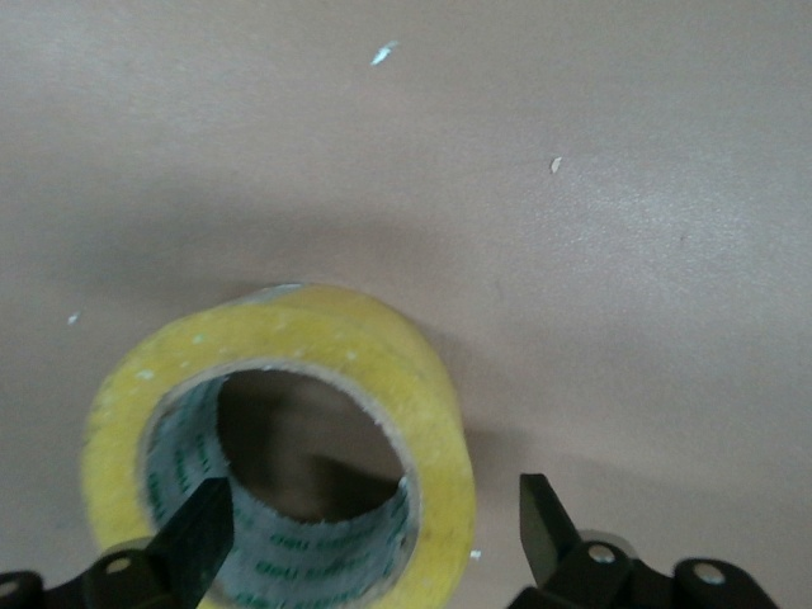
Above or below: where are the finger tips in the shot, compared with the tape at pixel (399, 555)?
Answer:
The finger tips appear above the tape at pixel (399, 555) in the shot.
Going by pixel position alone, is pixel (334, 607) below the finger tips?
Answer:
Yes.
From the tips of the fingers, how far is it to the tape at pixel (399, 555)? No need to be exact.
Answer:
The tape at pixel (399, 555) is 1 inch away.
